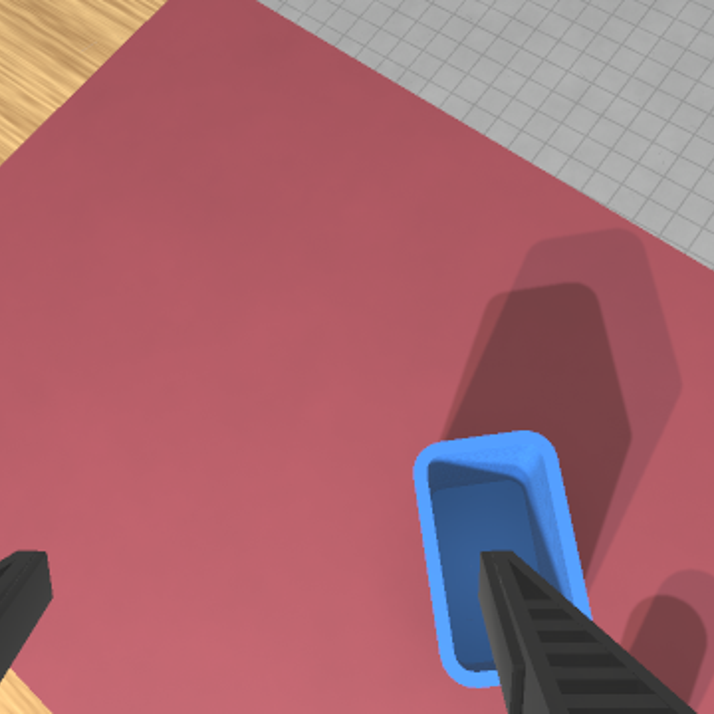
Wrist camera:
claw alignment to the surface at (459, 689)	right by 0.07 meters, down by 0.19 meters
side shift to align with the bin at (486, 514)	right by 0.08 meters
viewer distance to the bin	0.39 meters
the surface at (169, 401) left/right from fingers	left by 0.09 meters
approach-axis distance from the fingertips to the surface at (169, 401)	0.29 meters
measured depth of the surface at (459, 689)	0.37 meters
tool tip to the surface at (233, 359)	0.32 meters
